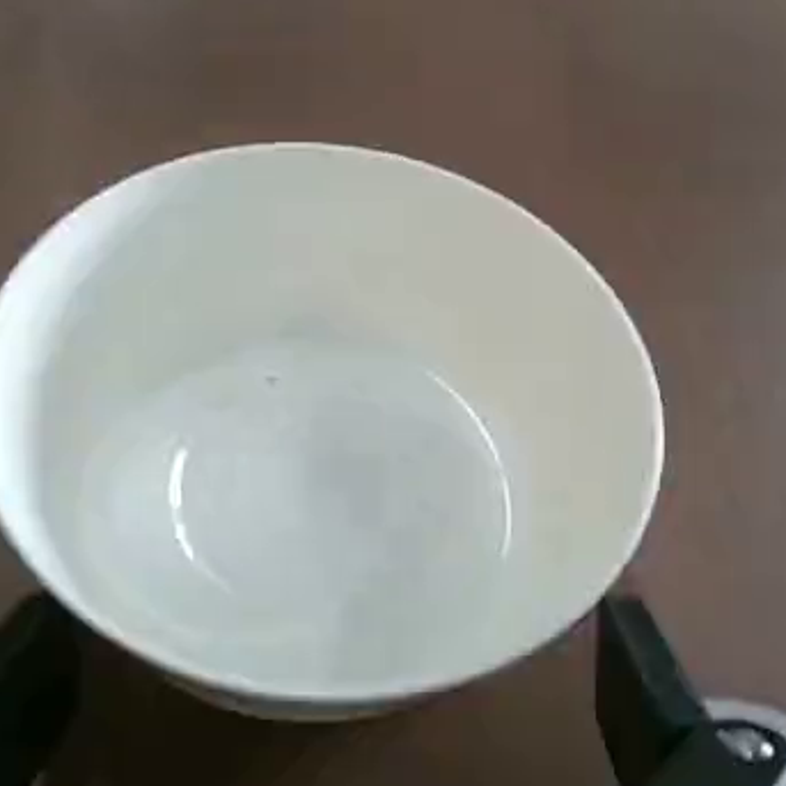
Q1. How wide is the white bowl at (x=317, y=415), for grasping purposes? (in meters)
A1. 0.114 m.

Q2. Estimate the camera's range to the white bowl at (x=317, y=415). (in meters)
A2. 0.199 m.

